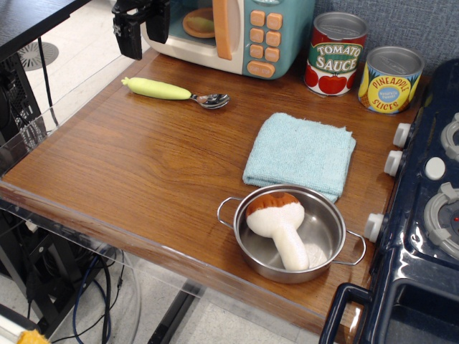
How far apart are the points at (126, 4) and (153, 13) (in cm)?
5.0
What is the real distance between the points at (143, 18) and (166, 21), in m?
0.037
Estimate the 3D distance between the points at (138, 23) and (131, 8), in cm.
1.8
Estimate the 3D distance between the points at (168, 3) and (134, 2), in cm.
5.8
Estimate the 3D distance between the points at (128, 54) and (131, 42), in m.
0.026
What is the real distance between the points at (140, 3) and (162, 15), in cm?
5.2
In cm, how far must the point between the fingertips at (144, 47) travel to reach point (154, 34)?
2.8
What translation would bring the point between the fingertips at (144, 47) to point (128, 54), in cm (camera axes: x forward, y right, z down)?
-2.4, -1.4, 1.5
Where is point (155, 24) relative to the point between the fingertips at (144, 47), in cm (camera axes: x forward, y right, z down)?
0.4, 1.4, -3.1
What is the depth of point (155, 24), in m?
0.560
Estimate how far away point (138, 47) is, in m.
0.518
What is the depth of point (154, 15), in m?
0.541
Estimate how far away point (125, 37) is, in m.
0.507
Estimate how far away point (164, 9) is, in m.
0.541
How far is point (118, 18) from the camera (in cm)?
48.6
